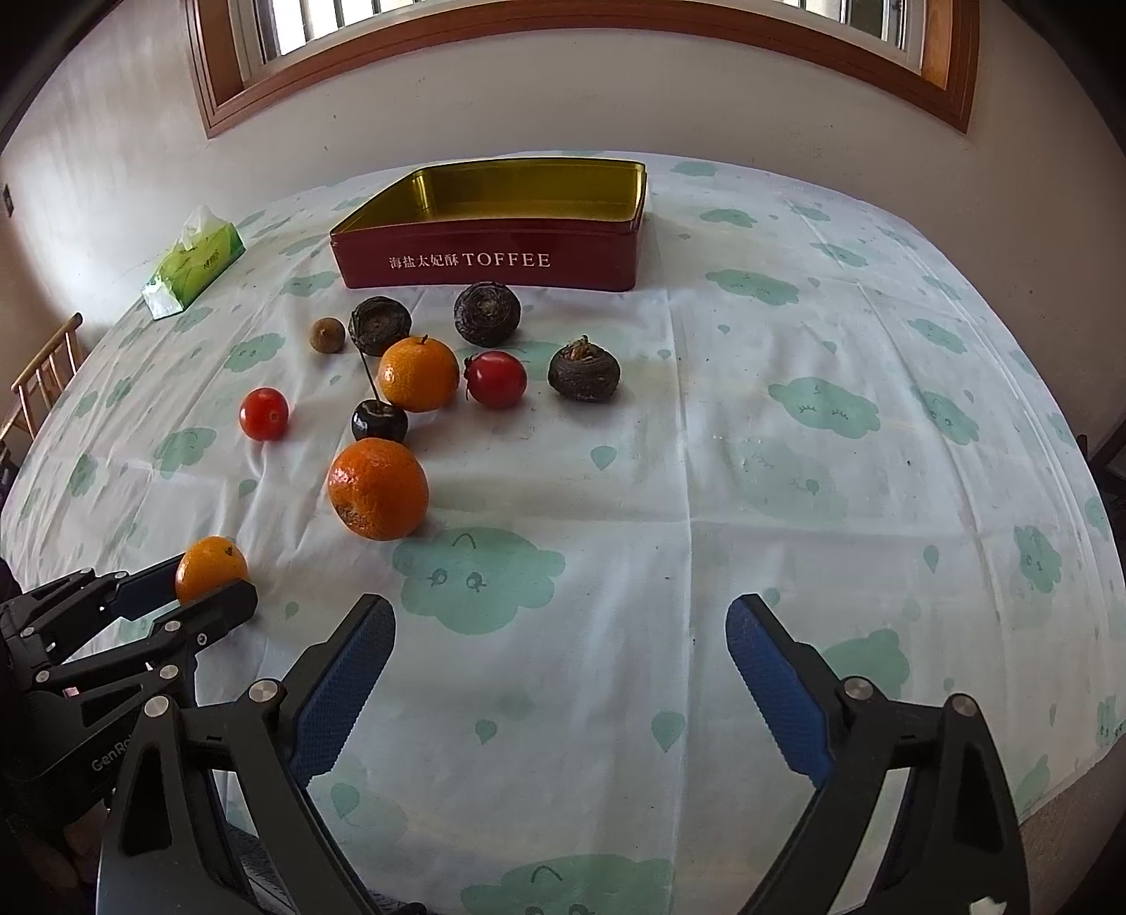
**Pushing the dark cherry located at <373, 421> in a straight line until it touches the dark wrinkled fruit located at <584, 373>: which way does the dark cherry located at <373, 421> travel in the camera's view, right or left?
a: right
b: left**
a

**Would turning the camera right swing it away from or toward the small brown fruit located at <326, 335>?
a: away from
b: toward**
a

